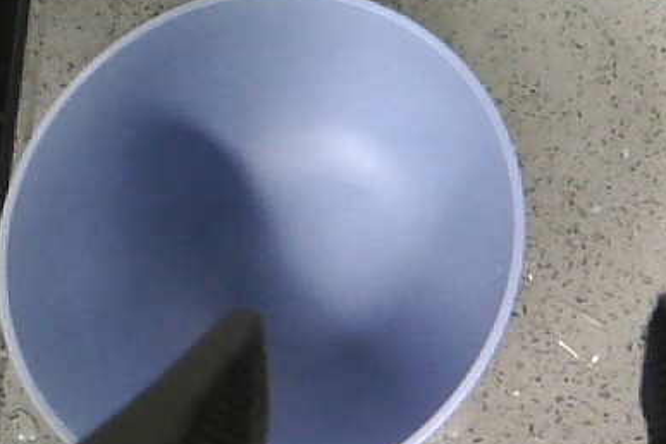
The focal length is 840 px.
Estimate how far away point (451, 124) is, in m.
0.261
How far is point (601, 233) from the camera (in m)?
0.303
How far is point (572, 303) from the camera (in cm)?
29.5
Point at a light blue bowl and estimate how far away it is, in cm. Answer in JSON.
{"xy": [277, 152], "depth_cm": 30.7}
